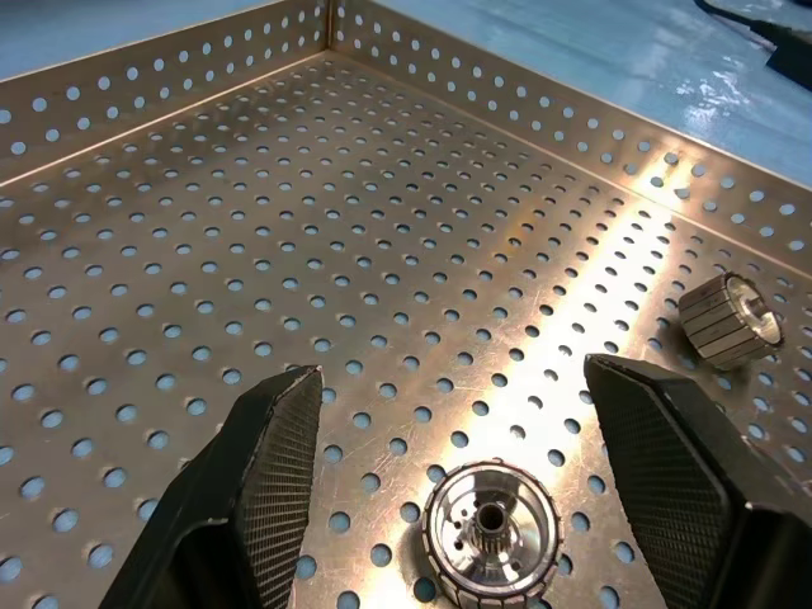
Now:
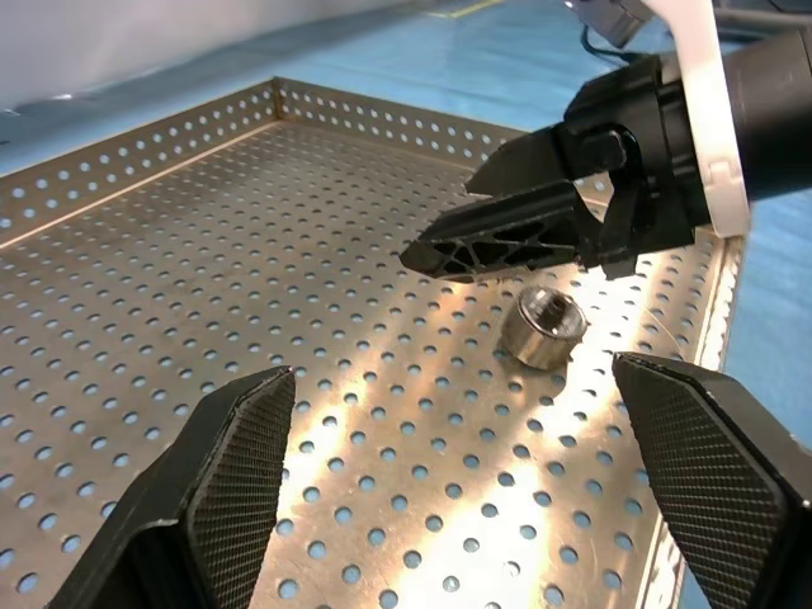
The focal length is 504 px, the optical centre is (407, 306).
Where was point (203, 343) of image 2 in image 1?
hidden
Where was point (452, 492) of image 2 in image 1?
out of view
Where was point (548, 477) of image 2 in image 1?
out of view
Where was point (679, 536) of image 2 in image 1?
on the gripper
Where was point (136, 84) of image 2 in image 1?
out of view
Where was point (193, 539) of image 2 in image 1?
on the gripper
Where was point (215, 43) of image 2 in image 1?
out of view
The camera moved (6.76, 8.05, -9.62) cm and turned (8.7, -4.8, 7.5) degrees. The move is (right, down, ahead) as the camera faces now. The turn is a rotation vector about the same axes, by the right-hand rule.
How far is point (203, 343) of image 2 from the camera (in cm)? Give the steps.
Match in image 1: hidden, so can't triangulate
Depth ≈ 24.5 cm
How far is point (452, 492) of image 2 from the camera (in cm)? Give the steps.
Match in image 1: out of view, so can't triangulate
Depth ≈ 18.8 cm
